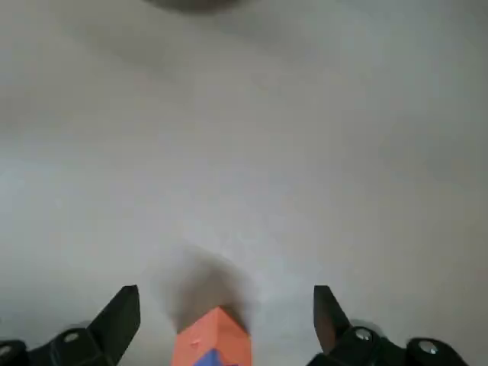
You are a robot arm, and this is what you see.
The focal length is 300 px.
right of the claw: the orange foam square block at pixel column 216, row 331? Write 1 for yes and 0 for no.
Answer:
0
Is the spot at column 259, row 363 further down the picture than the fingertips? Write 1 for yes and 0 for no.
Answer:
1
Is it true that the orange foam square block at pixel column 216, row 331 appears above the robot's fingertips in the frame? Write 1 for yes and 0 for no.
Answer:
0
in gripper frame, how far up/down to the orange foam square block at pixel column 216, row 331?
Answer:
11.0 centimeters down
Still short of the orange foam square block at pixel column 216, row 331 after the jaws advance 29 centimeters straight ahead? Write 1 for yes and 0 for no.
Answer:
0
